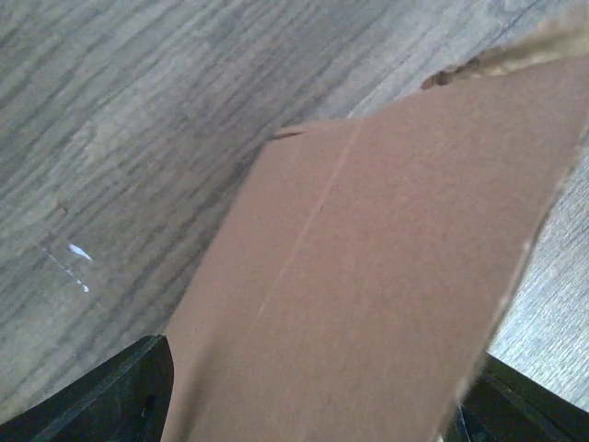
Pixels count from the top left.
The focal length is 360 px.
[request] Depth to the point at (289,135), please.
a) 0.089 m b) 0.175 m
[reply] b)
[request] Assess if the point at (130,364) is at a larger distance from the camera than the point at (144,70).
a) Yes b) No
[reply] b)
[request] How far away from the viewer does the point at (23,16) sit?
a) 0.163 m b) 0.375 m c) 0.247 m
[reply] a)
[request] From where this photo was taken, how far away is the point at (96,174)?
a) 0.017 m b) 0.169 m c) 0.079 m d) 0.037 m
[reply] b)
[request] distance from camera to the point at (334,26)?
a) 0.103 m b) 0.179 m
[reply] b)
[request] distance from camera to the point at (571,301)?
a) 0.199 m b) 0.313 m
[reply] a)
